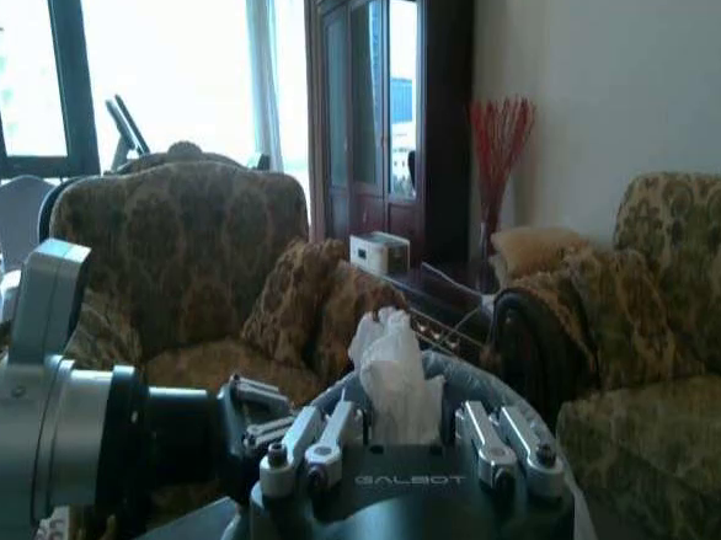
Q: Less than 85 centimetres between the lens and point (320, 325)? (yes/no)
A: no
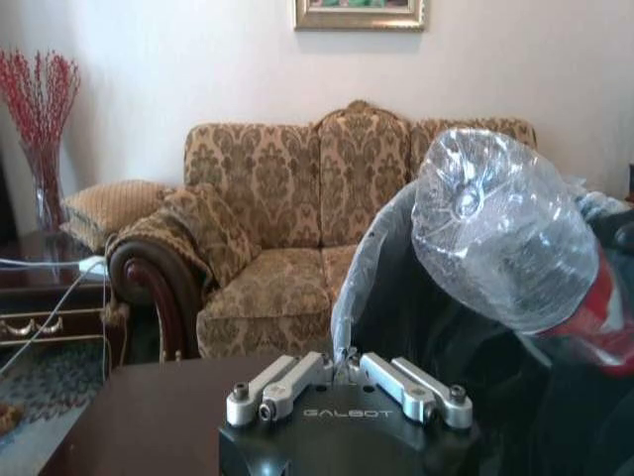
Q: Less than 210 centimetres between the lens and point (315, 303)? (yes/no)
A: yes
